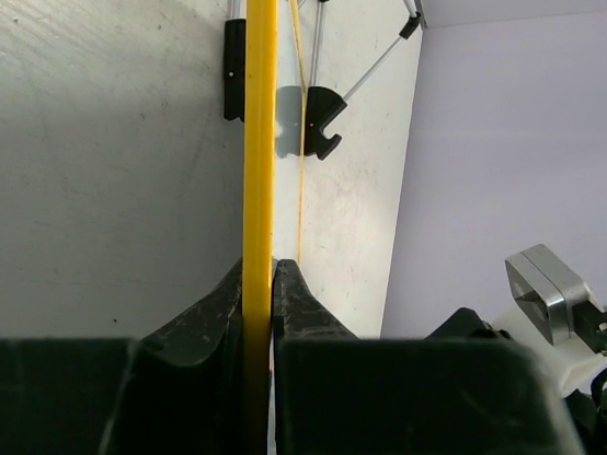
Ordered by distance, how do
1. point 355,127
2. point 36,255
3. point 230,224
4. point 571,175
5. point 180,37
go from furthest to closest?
point 571,175 > point 355,127 > point 230,224 > point 180,37 > point 36,255

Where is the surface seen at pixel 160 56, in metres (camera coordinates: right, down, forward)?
(-0.086, -0.104, 0.253)

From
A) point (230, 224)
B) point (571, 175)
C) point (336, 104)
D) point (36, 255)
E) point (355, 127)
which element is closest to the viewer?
point (36, 255)

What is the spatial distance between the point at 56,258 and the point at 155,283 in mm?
73

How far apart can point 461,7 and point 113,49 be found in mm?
844

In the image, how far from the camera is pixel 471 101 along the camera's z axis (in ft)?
2.905

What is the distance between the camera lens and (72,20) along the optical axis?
0.199m

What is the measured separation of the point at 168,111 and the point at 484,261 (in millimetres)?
717

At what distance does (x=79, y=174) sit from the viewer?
0.697ft

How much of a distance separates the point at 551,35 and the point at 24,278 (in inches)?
38.77

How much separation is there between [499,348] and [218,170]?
299 millimetres

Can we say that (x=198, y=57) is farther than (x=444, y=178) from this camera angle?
No

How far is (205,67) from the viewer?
0.955ft

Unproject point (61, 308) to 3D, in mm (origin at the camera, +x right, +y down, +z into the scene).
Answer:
(-123, 41, 212)

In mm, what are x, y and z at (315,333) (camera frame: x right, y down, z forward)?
(2, 20, 83)

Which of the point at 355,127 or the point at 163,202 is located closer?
the point at 163,202

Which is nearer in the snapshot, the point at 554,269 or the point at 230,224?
the point at 554,269

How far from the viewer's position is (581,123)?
80.5 centimetres

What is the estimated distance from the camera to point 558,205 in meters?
0.795

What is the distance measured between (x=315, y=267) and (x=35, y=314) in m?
0.338

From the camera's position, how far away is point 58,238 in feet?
0.677

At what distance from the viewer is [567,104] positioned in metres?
0.819

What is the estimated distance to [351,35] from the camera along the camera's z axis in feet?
1.738
